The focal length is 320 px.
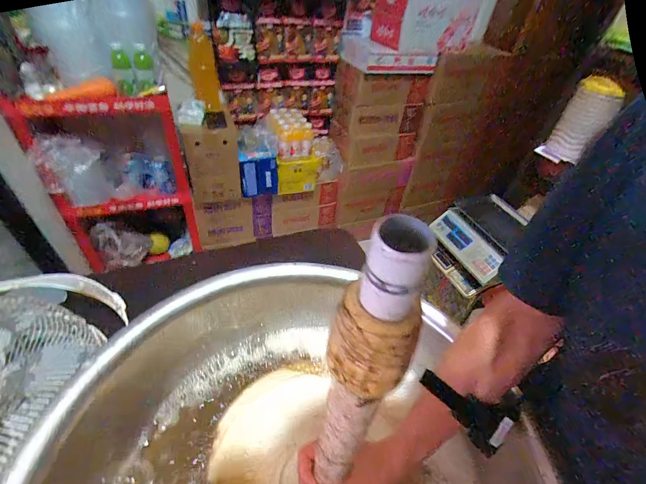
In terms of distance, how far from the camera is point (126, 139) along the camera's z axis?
114.1cm

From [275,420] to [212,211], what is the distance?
44.53 inches

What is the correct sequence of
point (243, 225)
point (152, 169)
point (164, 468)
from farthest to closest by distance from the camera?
1. point (243, 225)
2. point (152, 169)
3. point (164, 468)

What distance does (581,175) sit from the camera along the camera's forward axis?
1067 mm

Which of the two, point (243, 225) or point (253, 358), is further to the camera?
point (243, 225)

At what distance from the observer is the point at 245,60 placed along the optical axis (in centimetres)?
132.1

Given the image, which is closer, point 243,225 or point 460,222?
point 460,222

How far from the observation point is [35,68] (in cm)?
92.5

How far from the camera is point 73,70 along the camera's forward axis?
1.033m

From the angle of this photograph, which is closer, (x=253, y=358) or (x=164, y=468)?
(x=164, y=468)

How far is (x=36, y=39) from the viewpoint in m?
0.896

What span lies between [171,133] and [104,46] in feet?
1.022

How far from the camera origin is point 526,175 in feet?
3.729

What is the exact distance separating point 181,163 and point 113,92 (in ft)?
1.145

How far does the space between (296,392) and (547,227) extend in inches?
42.72

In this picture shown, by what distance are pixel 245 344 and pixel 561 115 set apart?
118.1 centimetres

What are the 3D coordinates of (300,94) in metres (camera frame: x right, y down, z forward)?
(-0.099, -0.653, 1.389)

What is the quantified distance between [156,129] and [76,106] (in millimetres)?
229

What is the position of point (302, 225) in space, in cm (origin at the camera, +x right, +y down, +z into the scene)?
(-11.5, -9.0, 172.8)

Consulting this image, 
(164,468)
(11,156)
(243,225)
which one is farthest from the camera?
(243,225)

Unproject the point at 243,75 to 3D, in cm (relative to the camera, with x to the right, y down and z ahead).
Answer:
(-35.7, -74.7, 141.7)

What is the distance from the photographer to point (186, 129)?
122.8 centimetres

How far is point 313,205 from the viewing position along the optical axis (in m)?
1.668
